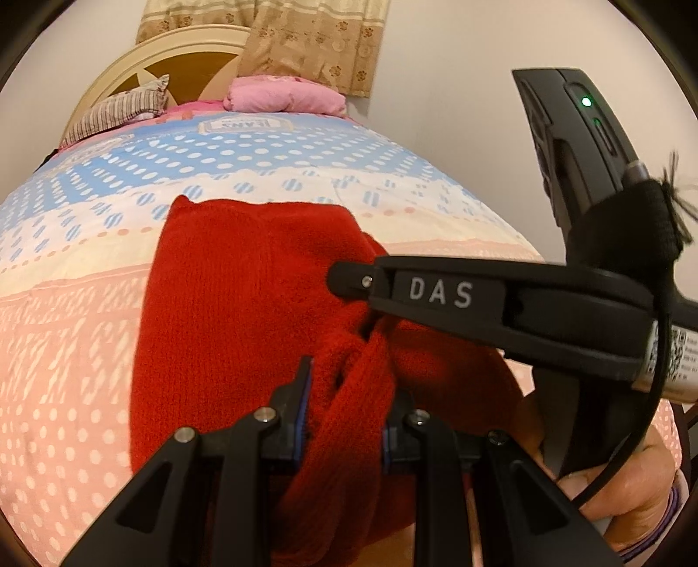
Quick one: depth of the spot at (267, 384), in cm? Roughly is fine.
Roughly 11 centimetres.
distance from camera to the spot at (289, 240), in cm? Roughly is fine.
Roughly 16 centimetres.
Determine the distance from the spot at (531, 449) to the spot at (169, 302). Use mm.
Roughly 177 millimetres.
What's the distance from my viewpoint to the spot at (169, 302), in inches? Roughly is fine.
Roughly 5 inches.
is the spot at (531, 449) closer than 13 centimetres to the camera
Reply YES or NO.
YES.
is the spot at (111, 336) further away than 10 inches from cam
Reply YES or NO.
NO.
